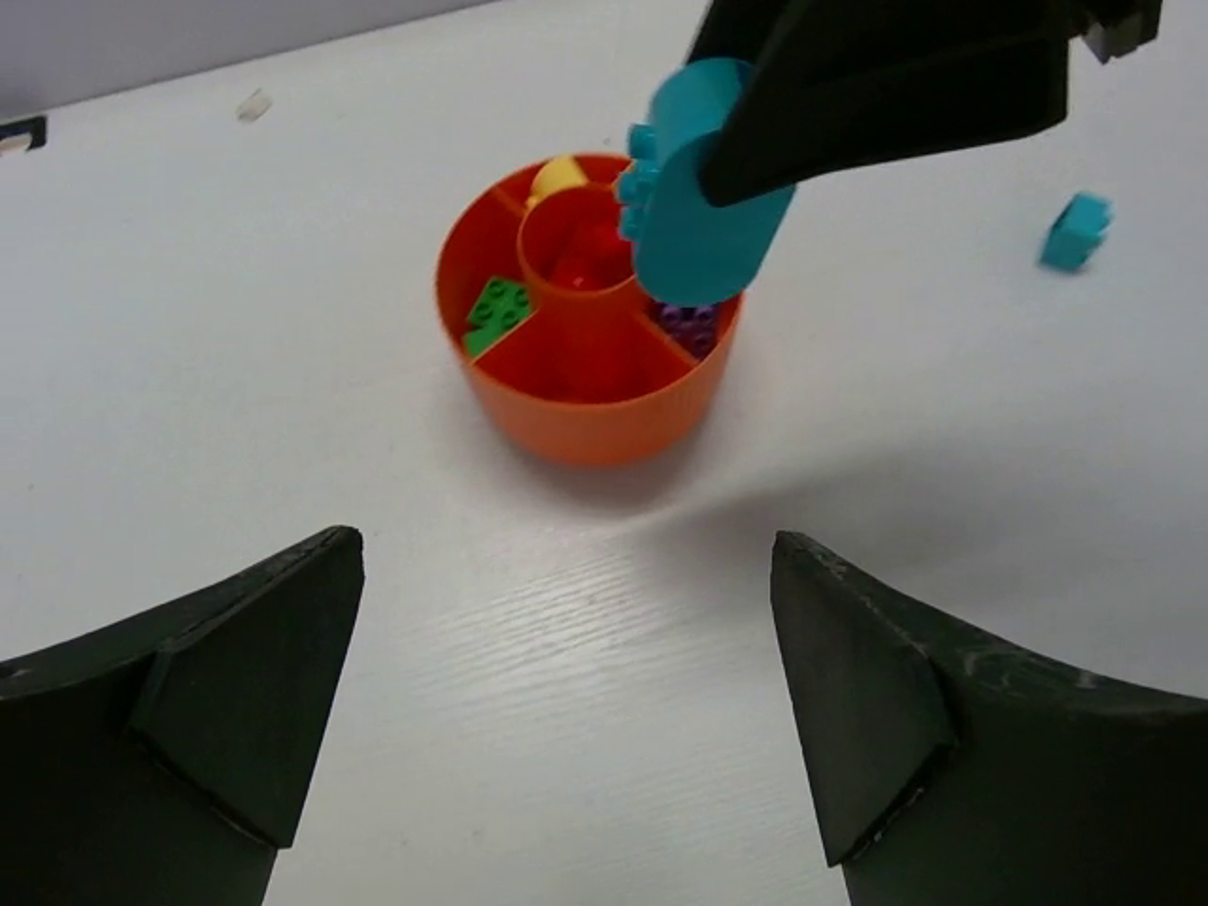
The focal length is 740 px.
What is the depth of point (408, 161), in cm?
51.4
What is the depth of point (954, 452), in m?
0.409
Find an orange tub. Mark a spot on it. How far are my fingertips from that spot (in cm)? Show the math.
Where the fingertips would meet: pixel (563, 543), depth ≈ 14.9 cm
Orange tub: pixel (586, 385), depth ≈ 39.8 cm
Ahead = object depth − fingertip depth = 39.8 − 14.9 = 24.9 cm
Right of the fingertips ≈ 0.3 cm
Down from the fingertips ≈ -5.7 cm
Total distance = √(ahead² + right² + down²) = √(24.9² + 0.3² + (-5.7)²) = 25.5 cm
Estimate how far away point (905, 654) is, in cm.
8.4
